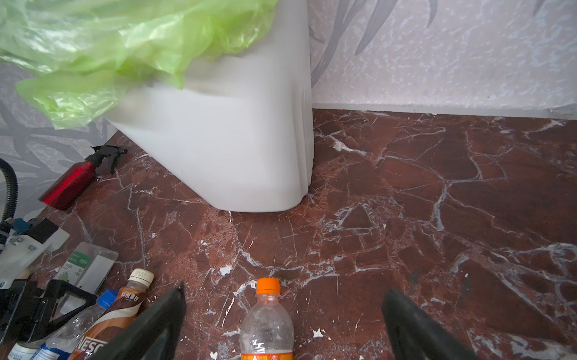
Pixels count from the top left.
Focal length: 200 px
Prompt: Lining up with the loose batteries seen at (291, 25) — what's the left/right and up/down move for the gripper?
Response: The camera can't see the loose batteries from here.

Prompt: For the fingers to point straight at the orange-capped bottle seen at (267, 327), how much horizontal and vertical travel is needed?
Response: left 1.3 centimeters, then down 14.6 centimeters

